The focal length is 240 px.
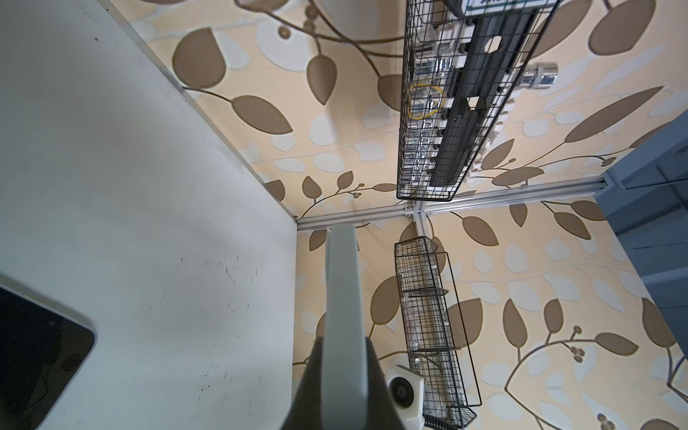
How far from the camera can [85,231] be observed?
226mm

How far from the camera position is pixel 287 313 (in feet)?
2.117

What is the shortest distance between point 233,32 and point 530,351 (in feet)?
2.900

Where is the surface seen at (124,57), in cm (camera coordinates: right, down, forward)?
(-26.2, -17.7, 28.6)

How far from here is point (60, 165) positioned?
214mm

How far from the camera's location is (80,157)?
230mm

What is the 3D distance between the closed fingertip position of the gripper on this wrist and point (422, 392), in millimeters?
165

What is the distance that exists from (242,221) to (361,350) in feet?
1.550

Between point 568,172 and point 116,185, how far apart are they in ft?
3.259

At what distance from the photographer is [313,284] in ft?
2.559

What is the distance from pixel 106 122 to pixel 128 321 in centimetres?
20.0

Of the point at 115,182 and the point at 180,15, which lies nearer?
the point at 115,182

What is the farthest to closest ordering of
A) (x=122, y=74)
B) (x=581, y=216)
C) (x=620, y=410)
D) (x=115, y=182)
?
(x=581, y=216)
(x=620, y=410)
(x=122, y=74)
(x=115, y=182)

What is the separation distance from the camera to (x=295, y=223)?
2.575ft

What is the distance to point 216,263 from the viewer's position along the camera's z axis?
397 millimetres

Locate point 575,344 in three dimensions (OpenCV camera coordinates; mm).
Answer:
(578, 300, 595)

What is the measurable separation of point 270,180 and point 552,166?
30.19 inches

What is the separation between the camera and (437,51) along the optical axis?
210 millimetres

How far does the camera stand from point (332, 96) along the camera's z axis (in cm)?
42.8

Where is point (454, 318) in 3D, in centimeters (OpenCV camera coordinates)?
(30.5, 26.5, 65.8)

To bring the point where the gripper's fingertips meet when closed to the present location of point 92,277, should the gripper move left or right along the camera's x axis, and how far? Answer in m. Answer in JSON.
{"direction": "left", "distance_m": 0.238}

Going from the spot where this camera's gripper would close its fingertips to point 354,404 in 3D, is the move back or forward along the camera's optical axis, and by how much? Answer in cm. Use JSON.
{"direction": "back", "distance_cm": 3.9}

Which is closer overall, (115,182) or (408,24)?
(408,24)

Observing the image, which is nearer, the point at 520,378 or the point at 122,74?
the point at 122,74

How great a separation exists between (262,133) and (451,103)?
0.371m

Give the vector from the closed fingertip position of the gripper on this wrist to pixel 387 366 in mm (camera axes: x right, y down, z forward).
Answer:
(121, 335, 559)

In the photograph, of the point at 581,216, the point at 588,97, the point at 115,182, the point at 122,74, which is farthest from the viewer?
the point at 581,216
